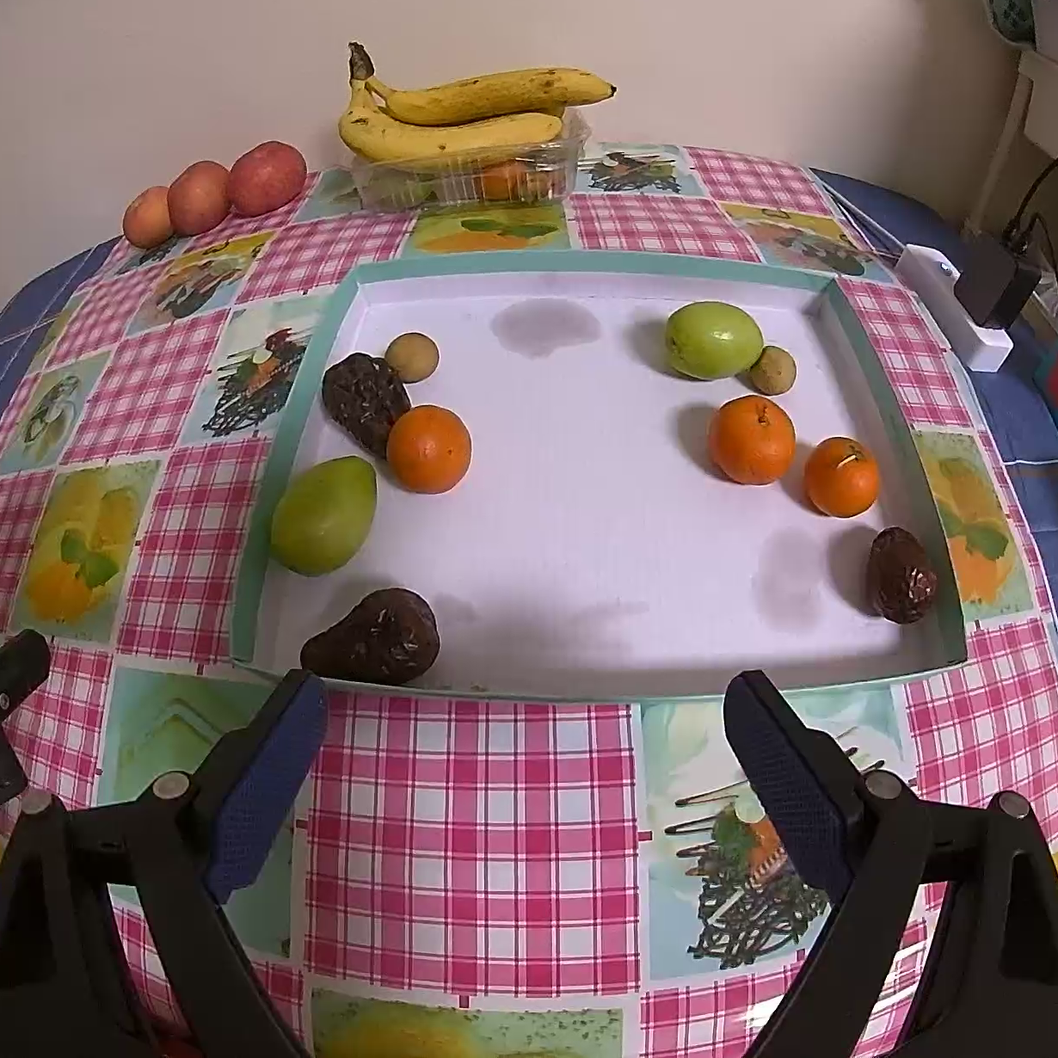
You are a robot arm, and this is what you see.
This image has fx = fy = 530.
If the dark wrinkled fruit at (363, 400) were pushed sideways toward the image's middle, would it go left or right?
right
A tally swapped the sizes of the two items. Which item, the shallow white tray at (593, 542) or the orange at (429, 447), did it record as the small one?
the shallow white tray
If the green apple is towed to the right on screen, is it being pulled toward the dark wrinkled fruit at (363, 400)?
no
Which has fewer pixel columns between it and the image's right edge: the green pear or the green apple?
the green apple
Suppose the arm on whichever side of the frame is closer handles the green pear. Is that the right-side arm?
no
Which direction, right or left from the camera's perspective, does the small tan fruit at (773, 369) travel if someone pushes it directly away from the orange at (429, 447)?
right
